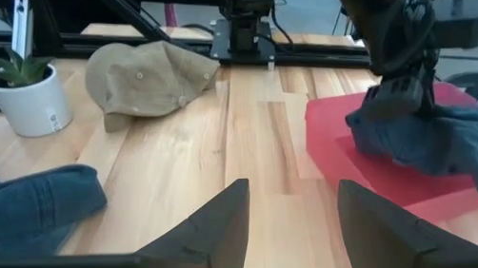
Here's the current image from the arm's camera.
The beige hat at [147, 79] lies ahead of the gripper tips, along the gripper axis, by 34.8 centimetres.
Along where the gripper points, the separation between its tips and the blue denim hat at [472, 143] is 18.4 centimetres.
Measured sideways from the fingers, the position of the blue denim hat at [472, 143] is 18.9 centimetres right.
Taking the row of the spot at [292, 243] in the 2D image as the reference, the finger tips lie above it.
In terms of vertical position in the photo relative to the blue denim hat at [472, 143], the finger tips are further down.
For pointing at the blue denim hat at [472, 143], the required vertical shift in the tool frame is down.
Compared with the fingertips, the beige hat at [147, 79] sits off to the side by 18.5 centimetres left.
